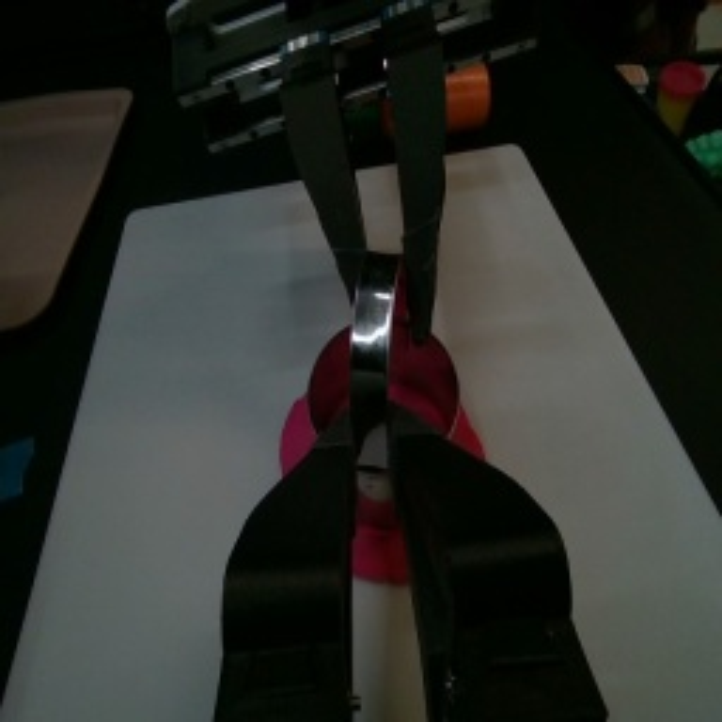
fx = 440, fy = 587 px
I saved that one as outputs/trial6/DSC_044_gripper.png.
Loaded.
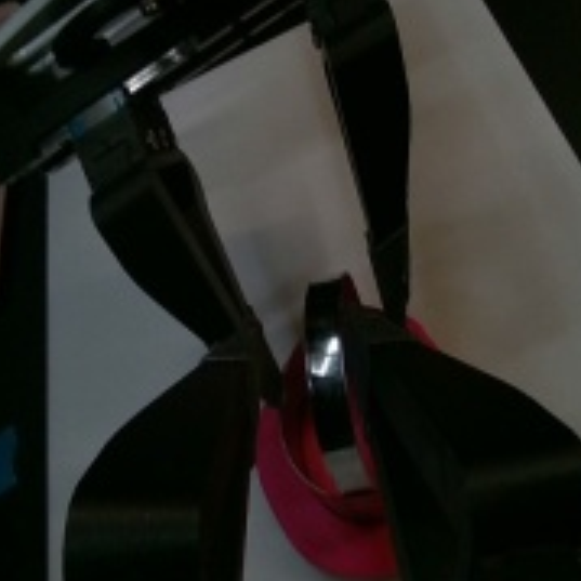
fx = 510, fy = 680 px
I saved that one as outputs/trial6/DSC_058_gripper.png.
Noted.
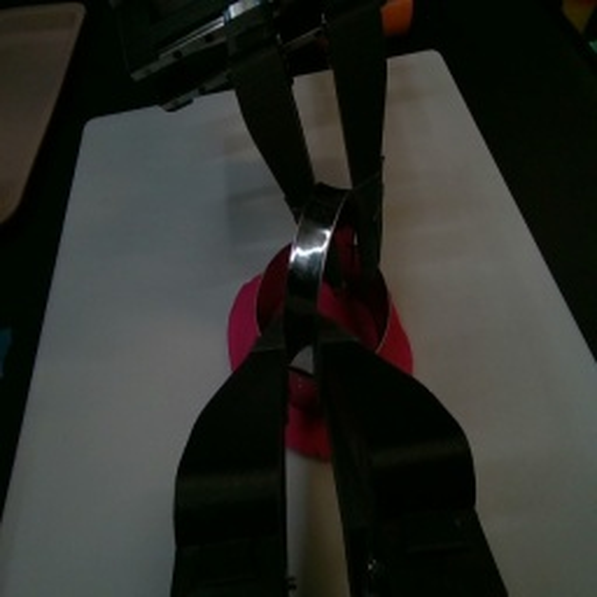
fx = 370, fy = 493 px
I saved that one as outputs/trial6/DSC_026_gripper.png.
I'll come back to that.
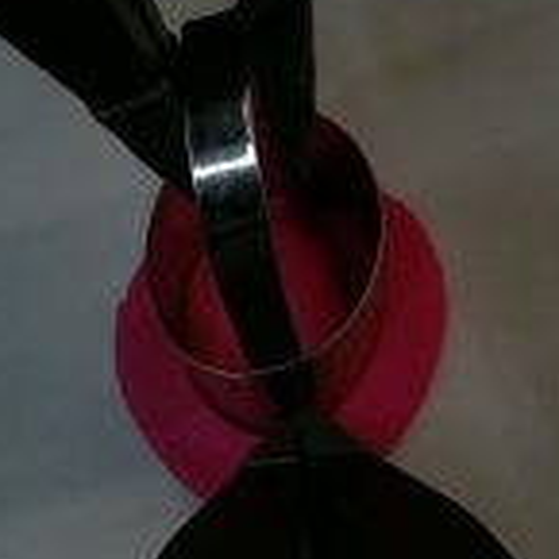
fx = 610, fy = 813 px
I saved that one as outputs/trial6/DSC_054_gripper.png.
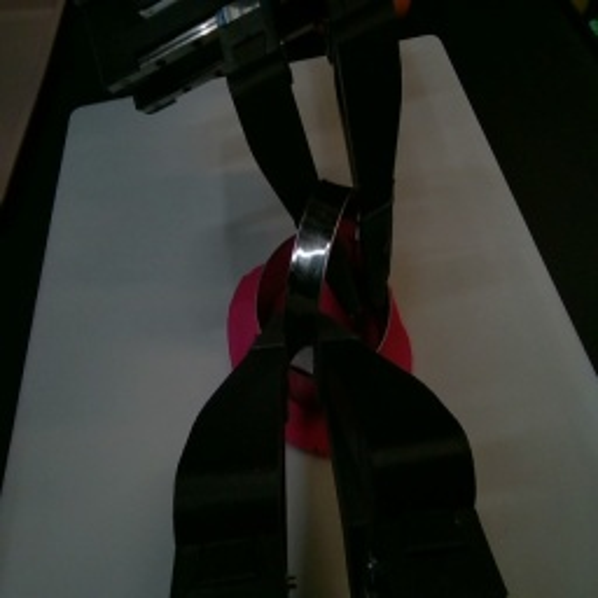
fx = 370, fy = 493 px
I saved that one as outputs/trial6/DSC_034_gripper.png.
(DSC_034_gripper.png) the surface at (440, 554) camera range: 2.6in
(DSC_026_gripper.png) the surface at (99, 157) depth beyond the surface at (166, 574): 4.1in
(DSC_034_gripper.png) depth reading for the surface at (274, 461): 2.9in
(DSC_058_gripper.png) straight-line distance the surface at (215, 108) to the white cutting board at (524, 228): 6.8in
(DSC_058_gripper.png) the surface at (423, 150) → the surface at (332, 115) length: 2.0in
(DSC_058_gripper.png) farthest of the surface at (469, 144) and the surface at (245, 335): the surface at (469, 144)
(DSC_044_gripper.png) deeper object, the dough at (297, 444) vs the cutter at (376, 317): the dough
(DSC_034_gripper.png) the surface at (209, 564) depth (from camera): 2.6in
